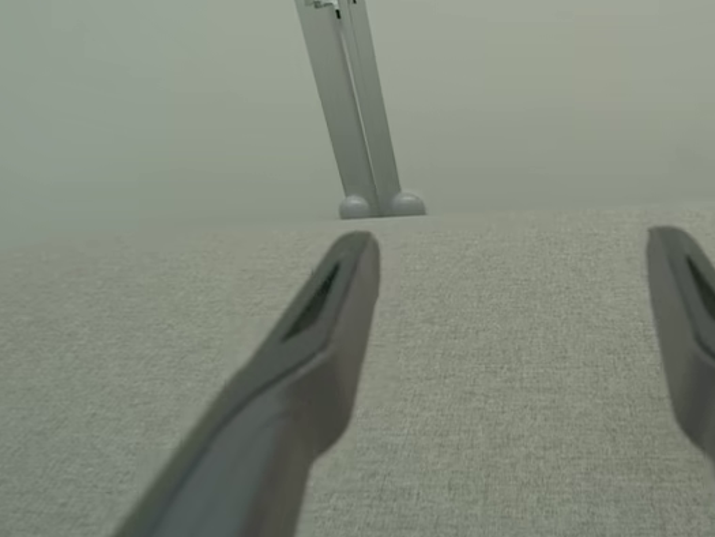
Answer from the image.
**Question:** depth from camera for the spot at (x=25, y=277)
Round it. Say it as you would aloud.
**Answer:** Fifty-three centimetres.

**Question:** Which one is closer up, the spot at (x=640, y=524) or the spot at (x=100, y=430)?
**Answer:** The spot at (x=640, y=524).

**Question:** For the spot at (x=102, y=322) and the spot at (x=311, y=315), which is farther from the camera?
**Answer:** The spot at (x=102, y=322).

**Question:** Depth of the spot at (x=409, y=284) from the viewer? Round it. Say it as you would aloud.
**Answer:** Forty-one centimetres.

**Question:** The spot at (x=384, y=59) — depth? Round it. Say it as you would aloud.
**Answer:** Seventy-three centimetres.

